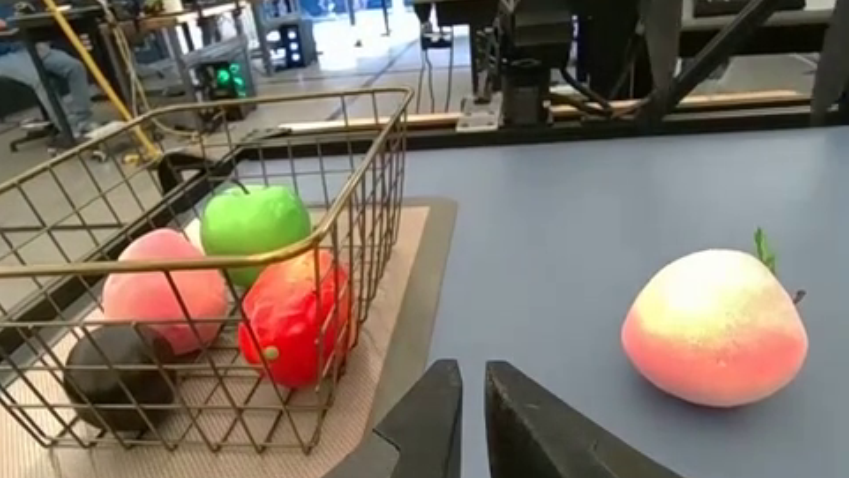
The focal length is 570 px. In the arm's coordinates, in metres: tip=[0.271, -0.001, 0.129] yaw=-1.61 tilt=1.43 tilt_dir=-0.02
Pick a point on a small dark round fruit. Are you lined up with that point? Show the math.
Small dark round fruit: pixel (122, 343)
Where the gripper would land if it went straight down: below the image
Gap right in the image ~ -0.184 m
Gap up in the image ~ 0.175 m
Image right, in the arm's axes = (cos(yaw), sin(yaw)) = (cos(-1.61), sin(-1.61)) = (-0.039, -0.999)
Image up, in the arm's axes = (-sin(yaw), cos(yaw)) = (0.999, -0.039)
Move = gap right * image right + gap up * image up = -0.184 * (-0.039, -0.999) + 0.175 * (0.999, -0.039) = (0.182, 0.177) m
New position = tip + move = (0.271, -0.001) + (0.182, 0.177) = (0.453, 0.176) m
Distance to move = sqrt(0.182**2 + 0.177**2) = 0.254 m
Lined up (within 0.02 m)? 0.254 >= 0.02, so no
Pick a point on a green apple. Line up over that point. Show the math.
Green apple: pixel (256, 221)
Where the gripper would land if it went straight down: below the image
Gap right in the image ~ -0.136 m
Gap up in the image ~ 0.299 m
Image right, in the arm's axes = (cos(yaw), sin(yaw)) = (cos(-1.61), sin(-1.61)) = (-0.039, -0.999)
Image up, in the arm's axes = (-sin(yaw), cos(yaw)) = (0.999, -0.039)
Move = gap right * image right + gap up * image up = -0.136 * (-0.039, -0.999) + 0.299 * (0.999, -0.039) = (0.304, 0.124) m
New position = tip + move = (0.271, -0.001) + (0.304, 0.124) = (0.575, 0.123) m
Distance to move = sqrt(0.304**2 + 0.124**2) = 0.328 m
Lined up before moving (within 0.02 m)? 0.328 >= 0.02, so no
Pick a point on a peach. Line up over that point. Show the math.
Peach: pixel (715, 334)
Where the gripper would land if it went straight down: below the image
Gap right in the image ~ 0.117 m
Gap up in the image ~ 0.136 m
Image right, in the arm's axes = (cos(yaw), sin(yaw)) = (cos(-1.61), sin(-1.61)) = (-0.039, -0.999)
Image up, in the arm's axes = (-sin(yaw), cos(yaw)) = (0.999, -0.039)
Move = gap right * image right + gap up * image up = 0.117 * (-0.039, -0.999) + 0.136 * (0.999, -0.039) = (0.131, -0.122) m
New position = tip + move = (0.271, -0.001) + (0.131, -0.122) = (0.402, -0.123) m
Distance to move = sqrt(0.131**2 + (-0.122)**2) = 0.179 m
Lined up before moving (within 0.02 m)? 0.179 >= 0.02, so no
